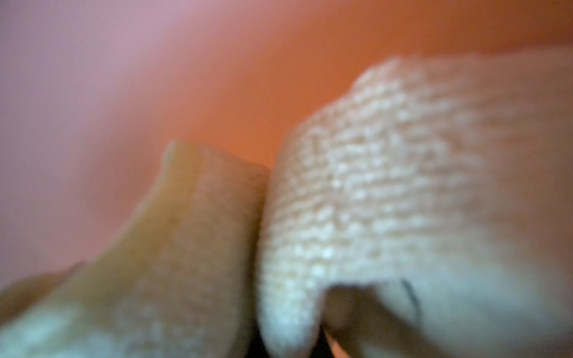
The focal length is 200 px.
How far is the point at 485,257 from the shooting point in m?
0.053

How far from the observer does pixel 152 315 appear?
5.5 centimetres

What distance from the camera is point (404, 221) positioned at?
0.057 m

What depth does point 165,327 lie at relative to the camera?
0.056m
